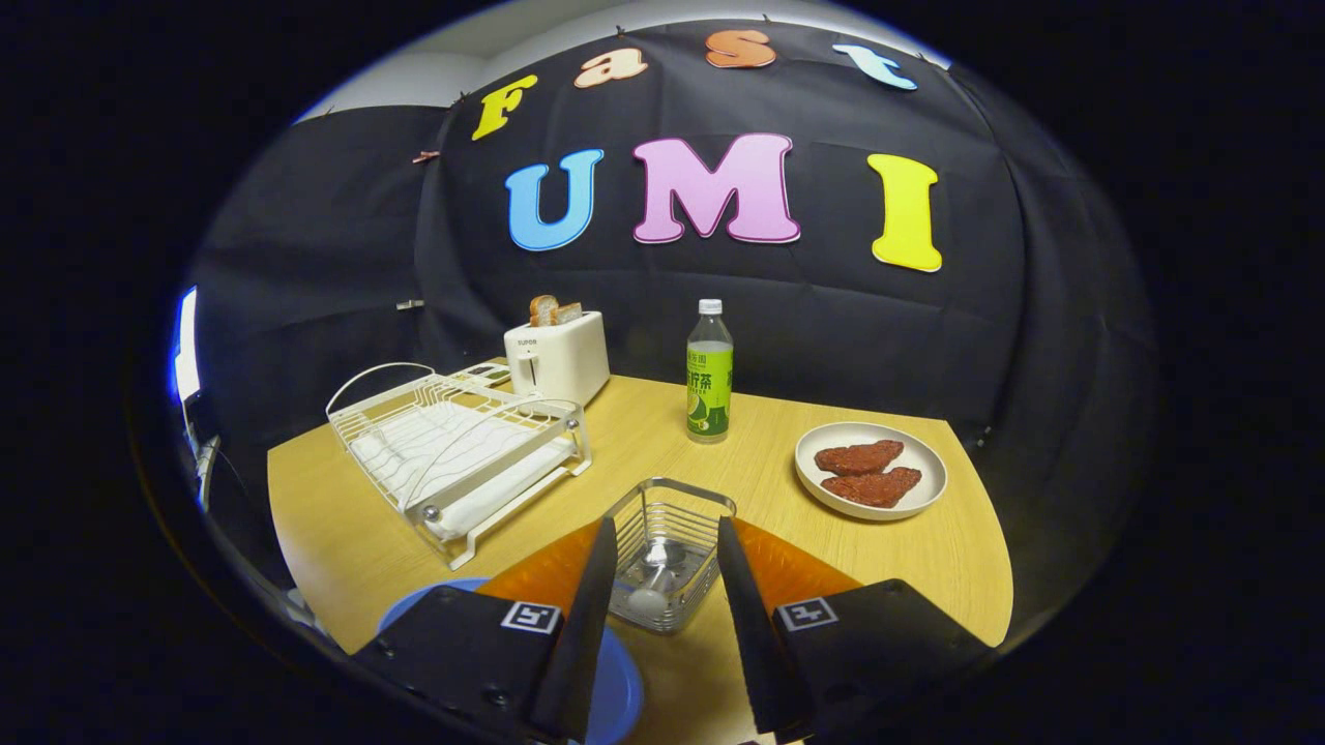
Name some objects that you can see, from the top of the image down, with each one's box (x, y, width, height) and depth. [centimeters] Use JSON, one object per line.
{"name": "purple letter M", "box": [634, 133, 166, 110], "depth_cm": 52.5}
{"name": "blue letter U", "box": [505, 149, 98, 102], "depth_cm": 72.9}
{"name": "yellow letter I", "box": [866, 153, 76, 119], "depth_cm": 48.2}
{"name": "bread slice", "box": [530, 295, 29, 31], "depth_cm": 54.3}
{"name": "green drink bottle", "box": [686, 299, 48, 144], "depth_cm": 40.0}
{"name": "white toaster", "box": [504, 311, 106, 95], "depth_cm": 49.1}
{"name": "white dish rack", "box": [326, 362, 266, 208], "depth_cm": 37.7}
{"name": "white plate", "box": [794, 422, 153, 98], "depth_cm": 35.1}
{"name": "brown steak", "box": [815, 440, 89, 36], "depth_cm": 35.8}
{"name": "brown steak", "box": [822, 467, 99, 41], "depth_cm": 30.2}

